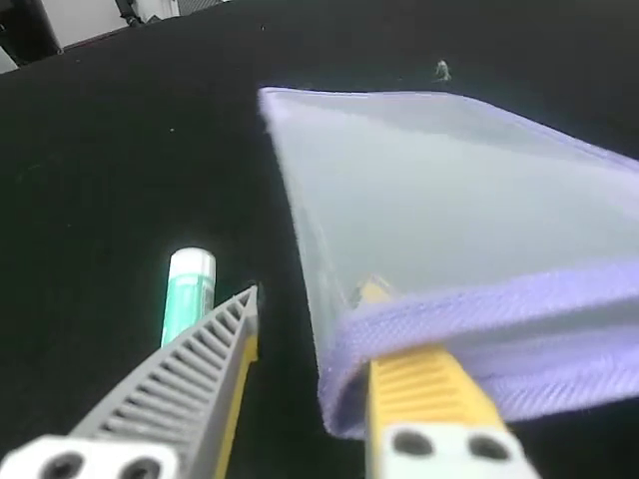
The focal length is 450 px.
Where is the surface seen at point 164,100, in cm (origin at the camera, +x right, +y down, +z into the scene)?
(-10.3, -9.5, 32.4)

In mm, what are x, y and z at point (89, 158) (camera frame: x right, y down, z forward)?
(-138, -47, 286)

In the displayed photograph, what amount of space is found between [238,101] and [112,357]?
7.70 inches

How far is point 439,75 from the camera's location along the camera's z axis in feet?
1.117

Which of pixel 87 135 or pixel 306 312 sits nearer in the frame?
pixel 306 312

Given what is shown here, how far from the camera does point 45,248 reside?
241 mm

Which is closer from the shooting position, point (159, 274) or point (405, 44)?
point (159, 274)

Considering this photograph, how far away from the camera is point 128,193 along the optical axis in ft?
0.877

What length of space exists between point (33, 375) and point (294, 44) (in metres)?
0.297

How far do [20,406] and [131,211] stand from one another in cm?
11.1

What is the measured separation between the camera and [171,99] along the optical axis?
12.77 inches

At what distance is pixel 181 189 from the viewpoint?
0.881ft

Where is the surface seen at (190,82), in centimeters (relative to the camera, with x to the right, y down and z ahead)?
(-8.9, -11.2, 33.8)

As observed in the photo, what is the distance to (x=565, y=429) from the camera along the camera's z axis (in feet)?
0.587

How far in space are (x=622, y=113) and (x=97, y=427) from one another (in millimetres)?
361

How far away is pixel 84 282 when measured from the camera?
0.747 feet

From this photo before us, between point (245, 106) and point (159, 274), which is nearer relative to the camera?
point (159, 274)

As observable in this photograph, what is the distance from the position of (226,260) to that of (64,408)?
3.72 inches

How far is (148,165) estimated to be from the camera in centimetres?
28.2

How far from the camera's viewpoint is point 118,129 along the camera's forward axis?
304mm

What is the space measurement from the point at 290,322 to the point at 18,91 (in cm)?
27.8
